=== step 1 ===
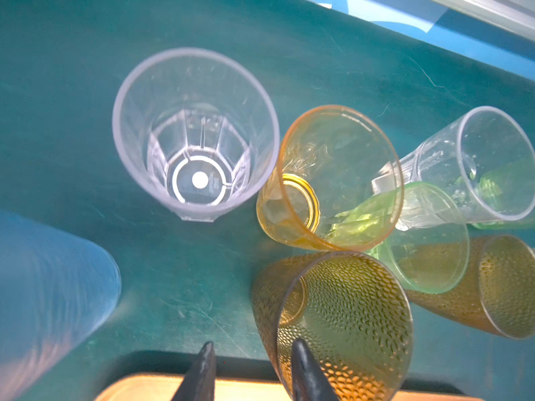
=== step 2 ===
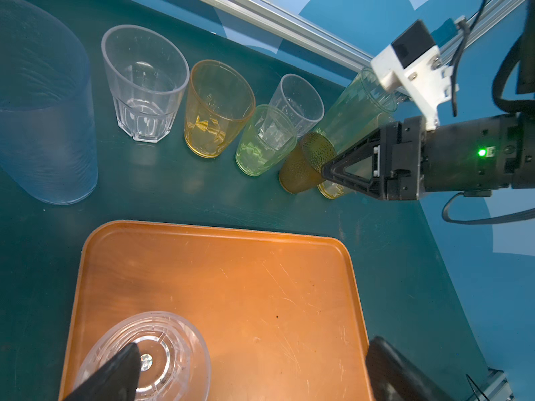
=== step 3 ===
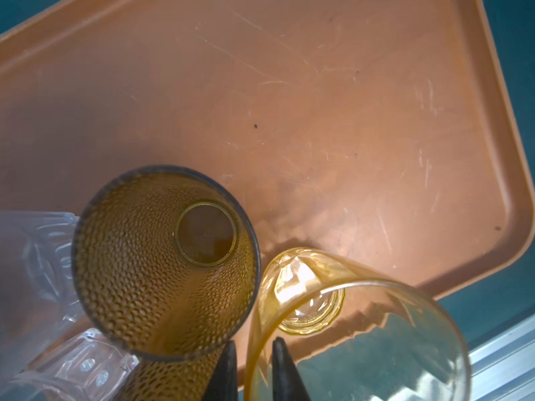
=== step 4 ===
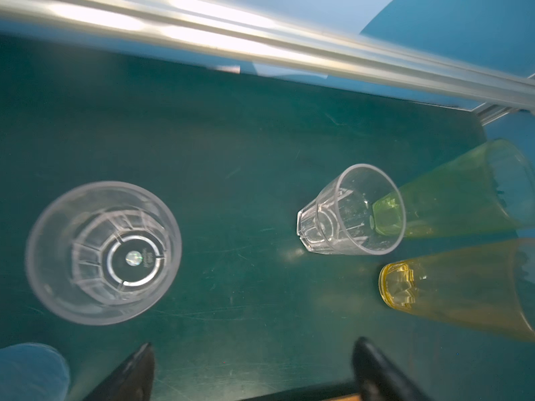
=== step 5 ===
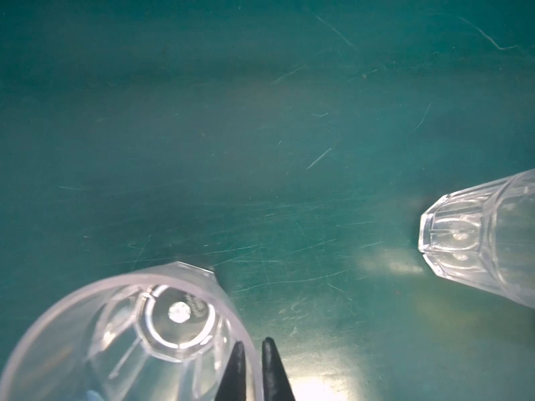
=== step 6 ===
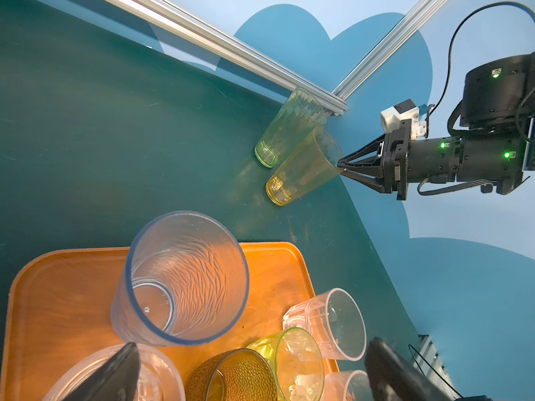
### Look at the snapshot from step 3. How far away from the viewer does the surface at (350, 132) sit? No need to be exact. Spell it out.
seventeen centimetres

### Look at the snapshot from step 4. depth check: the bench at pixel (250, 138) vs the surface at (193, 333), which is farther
the bench at pixel (250, 138)

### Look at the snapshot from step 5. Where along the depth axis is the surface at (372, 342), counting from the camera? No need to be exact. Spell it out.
seventeen centimetres

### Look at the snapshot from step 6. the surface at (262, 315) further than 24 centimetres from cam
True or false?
true

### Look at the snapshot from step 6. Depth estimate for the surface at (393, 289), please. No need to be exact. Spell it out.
sixty-two centimetres

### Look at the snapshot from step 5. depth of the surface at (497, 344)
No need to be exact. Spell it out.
nineteen centimetres

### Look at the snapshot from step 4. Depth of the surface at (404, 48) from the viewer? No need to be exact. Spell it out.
thirty-one centimetres

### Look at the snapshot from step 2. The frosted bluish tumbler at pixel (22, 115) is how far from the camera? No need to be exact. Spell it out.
twelve centimetres

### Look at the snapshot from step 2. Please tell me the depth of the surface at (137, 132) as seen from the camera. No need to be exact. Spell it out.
twenty-eight centimetres

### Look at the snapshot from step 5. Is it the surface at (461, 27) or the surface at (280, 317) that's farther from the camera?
the surface at (461, 27)

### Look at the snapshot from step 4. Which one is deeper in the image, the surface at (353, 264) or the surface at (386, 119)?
the surface at (386, 119)

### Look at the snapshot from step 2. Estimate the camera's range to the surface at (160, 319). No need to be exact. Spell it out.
sixteen centimetres

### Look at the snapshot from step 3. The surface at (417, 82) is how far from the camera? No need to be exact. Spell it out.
seventeen centimetres

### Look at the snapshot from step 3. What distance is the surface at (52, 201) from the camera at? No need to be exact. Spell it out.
fifteen centimetres

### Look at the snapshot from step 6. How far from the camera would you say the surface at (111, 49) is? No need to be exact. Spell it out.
thirty-seven centimetres

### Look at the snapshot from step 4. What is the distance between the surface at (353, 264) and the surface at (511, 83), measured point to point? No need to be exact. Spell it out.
thirty-eight centimetres

